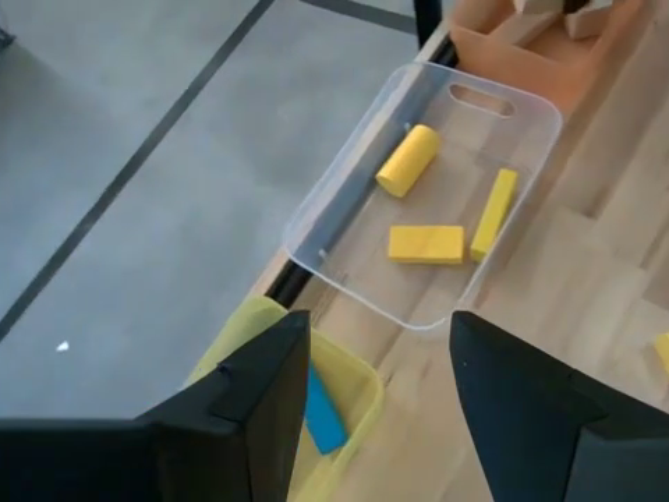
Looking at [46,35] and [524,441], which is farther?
[46,35]

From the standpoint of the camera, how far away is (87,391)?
4.734 feet

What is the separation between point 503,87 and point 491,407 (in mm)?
368

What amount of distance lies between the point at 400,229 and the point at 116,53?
2192 millimetres

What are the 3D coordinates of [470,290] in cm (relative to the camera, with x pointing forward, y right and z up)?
(36.1, 11.0, -3.2)

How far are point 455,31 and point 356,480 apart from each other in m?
0.383

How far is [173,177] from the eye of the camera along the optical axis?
5.533ft

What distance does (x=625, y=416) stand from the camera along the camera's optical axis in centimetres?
5.9

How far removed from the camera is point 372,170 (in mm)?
420

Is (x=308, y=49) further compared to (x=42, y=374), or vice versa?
(x=308, y=49)

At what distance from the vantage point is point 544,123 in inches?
15.71

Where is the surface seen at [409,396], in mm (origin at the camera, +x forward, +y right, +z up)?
(346, 58, -113)

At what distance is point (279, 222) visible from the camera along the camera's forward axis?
4.853ft

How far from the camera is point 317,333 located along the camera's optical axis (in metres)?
0.369

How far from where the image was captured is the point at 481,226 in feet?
1.166

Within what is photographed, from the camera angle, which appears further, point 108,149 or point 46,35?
point 46,35

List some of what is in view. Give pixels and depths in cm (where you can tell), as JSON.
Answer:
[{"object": "blue block", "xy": [322, 410], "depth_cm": 34.1}, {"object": "clear bin", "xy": [510, 103]}]

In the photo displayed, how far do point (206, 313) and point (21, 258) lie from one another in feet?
2.869
